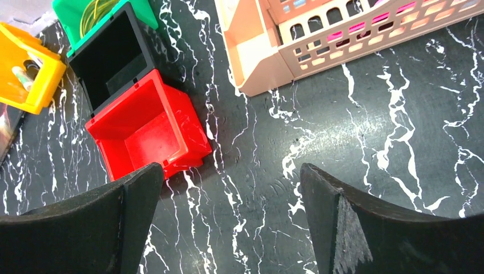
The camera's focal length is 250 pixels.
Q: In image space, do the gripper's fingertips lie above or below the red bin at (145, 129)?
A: Below
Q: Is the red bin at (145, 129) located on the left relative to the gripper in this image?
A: Yes
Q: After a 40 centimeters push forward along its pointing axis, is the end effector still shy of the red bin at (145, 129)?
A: No
